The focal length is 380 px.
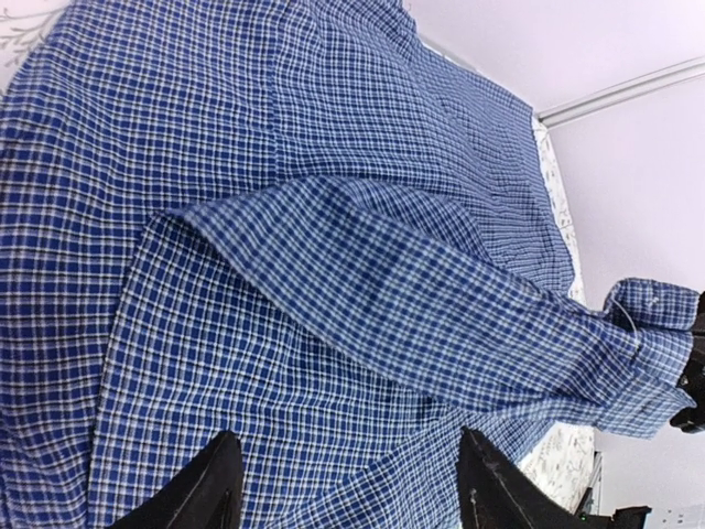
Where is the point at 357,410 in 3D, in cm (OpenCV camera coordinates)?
(0.4, 8.1, 19.0)

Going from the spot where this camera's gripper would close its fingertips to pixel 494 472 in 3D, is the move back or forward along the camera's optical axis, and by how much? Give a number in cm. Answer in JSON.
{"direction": "back", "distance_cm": 2.5}

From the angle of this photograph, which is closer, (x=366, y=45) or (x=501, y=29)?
(x=366, y=45)

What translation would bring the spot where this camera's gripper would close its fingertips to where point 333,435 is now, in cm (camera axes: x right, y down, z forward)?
(-0.9, 3.8, 8.4)

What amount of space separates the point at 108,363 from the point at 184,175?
0.296 feet

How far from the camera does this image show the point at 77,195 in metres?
0.112

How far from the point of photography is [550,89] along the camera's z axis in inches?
21.75

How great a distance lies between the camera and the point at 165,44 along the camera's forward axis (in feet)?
0.532

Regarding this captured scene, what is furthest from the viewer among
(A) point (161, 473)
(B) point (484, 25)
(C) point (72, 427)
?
(B) point (484, 25)

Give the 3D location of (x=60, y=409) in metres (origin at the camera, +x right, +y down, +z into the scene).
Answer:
(-0.101, 0.052, 0.097)

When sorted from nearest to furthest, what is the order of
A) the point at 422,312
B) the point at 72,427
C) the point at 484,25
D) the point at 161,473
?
the point at 72,427, the point at 161,473, the point at 422,312, the point at 484,25

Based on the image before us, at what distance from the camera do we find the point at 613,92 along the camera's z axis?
0.553 m

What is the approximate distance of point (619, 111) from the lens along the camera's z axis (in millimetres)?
570

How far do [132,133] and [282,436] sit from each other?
157 mm

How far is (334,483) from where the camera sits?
0.173 meters

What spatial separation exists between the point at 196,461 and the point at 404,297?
0.111 meters

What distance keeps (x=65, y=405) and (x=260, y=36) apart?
0.717ft

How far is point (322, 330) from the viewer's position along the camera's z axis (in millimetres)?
167

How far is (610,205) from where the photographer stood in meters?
0.596

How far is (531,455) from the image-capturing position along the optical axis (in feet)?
1.187

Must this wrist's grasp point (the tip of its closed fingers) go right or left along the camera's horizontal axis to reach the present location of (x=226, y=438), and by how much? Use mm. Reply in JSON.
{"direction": "left", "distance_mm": 32}

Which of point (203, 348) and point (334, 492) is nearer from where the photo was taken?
point (203, 348)

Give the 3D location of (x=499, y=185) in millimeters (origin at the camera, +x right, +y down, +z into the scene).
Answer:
(170, -84, 397)

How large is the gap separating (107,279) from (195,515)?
97mm

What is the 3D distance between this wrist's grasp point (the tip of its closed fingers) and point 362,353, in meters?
0.076

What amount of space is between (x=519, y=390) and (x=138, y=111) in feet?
0.742

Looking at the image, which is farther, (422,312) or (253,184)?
(253,184)
